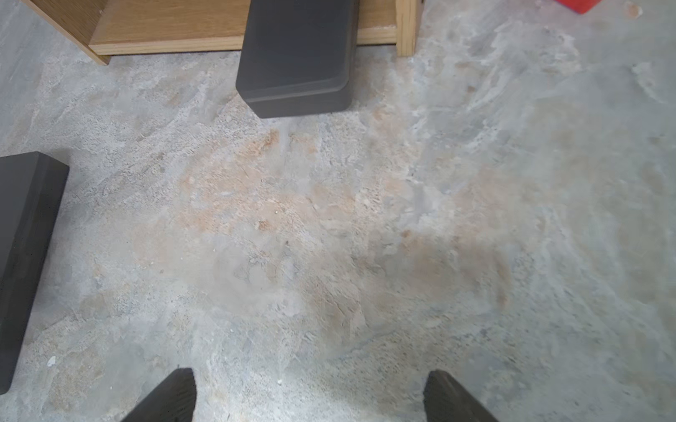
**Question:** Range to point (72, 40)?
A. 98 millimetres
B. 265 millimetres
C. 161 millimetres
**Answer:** B

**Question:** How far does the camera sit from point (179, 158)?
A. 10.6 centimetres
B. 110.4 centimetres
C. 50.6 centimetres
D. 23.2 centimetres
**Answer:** D

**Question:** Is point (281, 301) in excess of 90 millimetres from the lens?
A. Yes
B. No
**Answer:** A

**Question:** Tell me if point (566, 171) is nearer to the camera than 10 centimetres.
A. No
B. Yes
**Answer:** A

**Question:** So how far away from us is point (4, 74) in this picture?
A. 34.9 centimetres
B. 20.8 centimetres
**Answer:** A

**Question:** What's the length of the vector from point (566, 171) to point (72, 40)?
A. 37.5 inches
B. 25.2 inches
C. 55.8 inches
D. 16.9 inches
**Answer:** D

